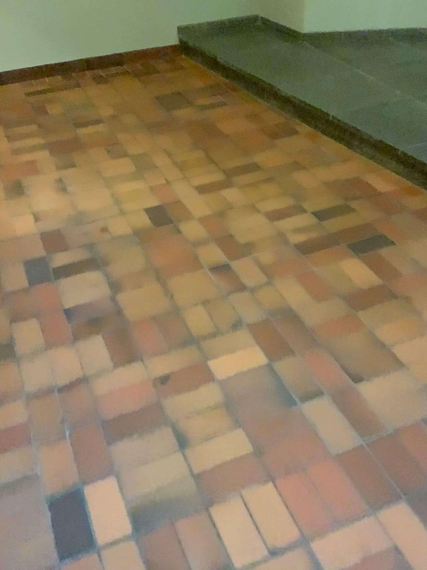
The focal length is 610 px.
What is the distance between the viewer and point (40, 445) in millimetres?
1871

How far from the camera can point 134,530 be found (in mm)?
1639

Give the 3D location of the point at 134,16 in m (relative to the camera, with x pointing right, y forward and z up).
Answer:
(-0.60, 4.55, 2.03)

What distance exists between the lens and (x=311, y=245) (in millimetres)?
2649

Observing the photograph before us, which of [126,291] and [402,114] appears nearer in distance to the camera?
[126,291]

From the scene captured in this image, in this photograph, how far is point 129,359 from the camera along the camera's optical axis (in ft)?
7.06

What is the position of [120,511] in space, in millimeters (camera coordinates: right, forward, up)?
(-257, 1688, -623)

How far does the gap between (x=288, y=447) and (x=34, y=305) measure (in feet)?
3.88

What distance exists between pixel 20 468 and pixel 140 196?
1614mm

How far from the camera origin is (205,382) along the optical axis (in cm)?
205

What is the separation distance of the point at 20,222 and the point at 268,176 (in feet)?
4.18

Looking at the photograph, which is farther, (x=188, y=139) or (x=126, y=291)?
(x=188, y=139)

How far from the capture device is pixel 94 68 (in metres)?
4.61

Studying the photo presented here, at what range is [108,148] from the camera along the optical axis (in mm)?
3543

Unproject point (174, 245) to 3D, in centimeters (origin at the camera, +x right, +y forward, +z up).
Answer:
(-17, 270, 18)

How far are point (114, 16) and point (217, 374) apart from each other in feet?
11.2

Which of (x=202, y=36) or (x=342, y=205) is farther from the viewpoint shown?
(x=202, y=36)

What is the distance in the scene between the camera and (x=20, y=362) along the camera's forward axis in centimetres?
216

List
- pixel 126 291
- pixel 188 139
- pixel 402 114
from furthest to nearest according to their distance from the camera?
pixel 188 139
pixel 402 114
pixel 126 291

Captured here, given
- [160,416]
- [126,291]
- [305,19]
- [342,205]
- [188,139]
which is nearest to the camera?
[160,416]

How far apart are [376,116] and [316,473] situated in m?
2.27

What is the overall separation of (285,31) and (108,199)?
245cm

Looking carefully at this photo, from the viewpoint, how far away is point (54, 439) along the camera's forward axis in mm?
1887
